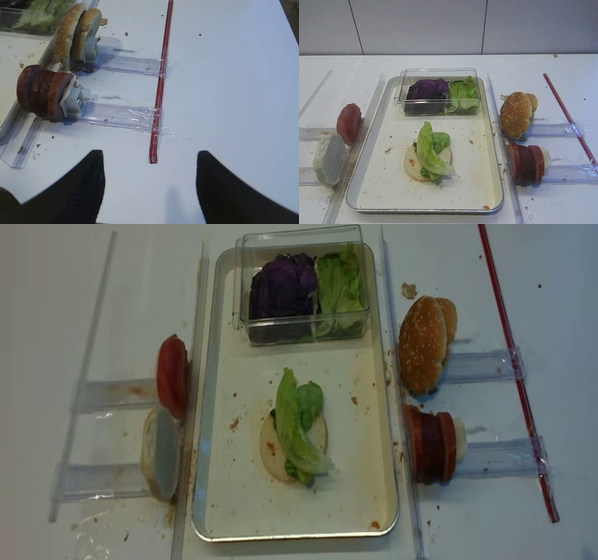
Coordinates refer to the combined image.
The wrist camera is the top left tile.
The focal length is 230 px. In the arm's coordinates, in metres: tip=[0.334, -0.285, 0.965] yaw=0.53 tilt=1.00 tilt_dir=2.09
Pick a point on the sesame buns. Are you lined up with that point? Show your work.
Sesame buns: at (77, 35)
Going straight down, the gripper lands at: (144, 221)
Gap right in the picture ≈ -0.101 m
Gap up in the picture ≈ 0.226 m
Picture right, in the arm's axes = (cos(yaw), sin(yaw)) = (cos(0.53), sin(0.53)) = (0.863, 0.506)
Picture up, in the arm's axes = (-sin(yaw), cos(yaw)) = (-0.506, 0.863)
Move = gap right × picture right + gap up × picture up = -0.101 × (0.863, 0.506) + 0.226 × (-0.506, 0.863) = (-0.202, 0.144) m
Goal = tip + move = (0.334, -0.285) + (-0.202, 0.144) = (0.132, -0.141) m
Distance to move = √((-0.202)² + 0.144²) = 0.248 m
Lined up (within 0.02 m)? 0.248 ≥ 0.02, so no
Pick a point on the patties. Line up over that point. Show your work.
Patties: at (44, 93)
Going straight down, the gripper lands at: (144, 221)
Gap right in the picture ≈ -0.127 m
Gap up in the picture ≈ 0.133 m
Picture right, in the arm's axes = (cos(yaw), sin(yaw)) = (cos(0.53), sin(0.53)) = (0.863, 0.506)
Picture up, in the arm's axes = (-sin(yaw), cos(yaw)) = (-0.506, 0.863)
Move = gap right × picture right + gap up × picture up = -0.127 × (0.863, 0.506) + 0.133 × (-0.506, 0.863) = (-0.177, 0.051) m
Goal = tip + move = (0.334, -0.285) + (-0.177, 0.051) = (0.157, -0.234) m
Distance to move = √((-0.177)² + 0.051²) = 0.184 m
Lined up to begin with (within 0.02 m)? 0.184 ≥ 0.02, so no
